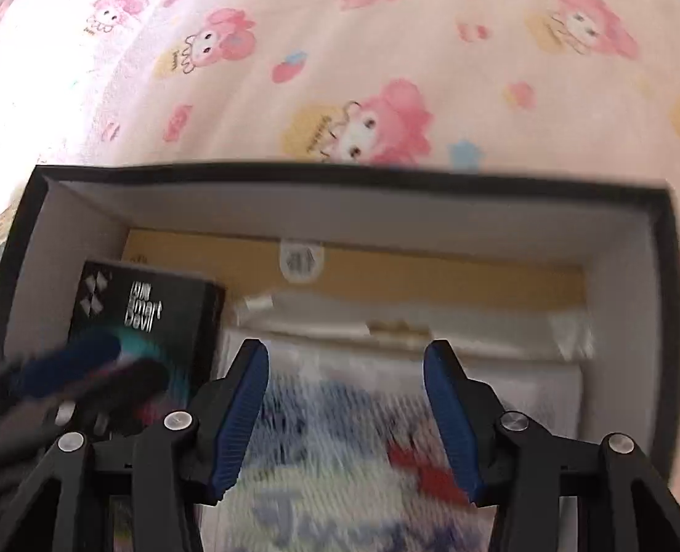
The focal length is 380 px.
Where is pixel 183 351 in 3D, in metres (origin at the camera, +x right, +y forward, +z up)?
(-0.079, 0.178, -0.039)

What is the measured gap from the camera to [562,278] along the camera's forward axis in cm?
16.6

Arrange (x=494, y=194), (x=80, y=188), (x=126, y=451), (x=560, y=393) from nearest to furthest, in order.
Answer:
(x=126, y=451)
(x=494, y=194)
(x=560, y=393)
(x=80, y=188)

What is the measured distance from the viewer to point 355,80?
0.233 meters

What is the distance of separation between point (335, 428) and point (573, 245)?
0.421 ft

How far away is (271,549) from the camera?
14.8 centimetres

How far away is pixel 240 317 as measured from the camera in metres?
0.186

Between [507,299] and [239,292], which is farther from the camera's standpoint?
[239,292]

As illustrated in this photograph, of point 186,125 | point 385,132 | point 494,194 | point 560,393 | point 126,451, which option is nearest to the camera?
point 126,451

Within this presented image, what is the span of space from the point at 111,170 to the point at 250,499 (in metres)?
0.169

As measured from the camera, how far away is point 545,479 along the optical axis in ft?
0.187

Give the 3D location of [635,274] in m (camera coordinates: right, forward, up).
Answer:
(0.111, 0.110, -0.002)

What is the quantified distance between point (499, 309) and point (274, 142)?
172mm

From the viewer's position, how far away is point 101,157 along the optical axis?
272 mm

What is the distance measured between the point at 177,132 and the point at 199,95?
36 millimetres

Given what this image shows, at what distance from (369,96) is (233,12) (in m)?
0.187

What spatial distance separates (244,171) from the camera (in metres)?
0.127

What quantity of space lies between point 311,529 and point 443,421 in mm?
106

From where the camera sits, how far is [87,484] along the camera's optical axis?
0.058m

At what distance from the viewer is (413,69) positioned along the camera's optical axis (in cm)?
22.3

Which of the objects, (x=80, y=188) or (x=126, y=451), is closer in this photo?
(x=126, y=451)

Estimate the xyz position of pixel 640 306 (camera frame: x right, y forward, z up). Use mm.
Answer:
(109, 106, -14)

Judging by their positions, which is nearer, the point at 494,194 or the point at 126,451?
the point at 126,451
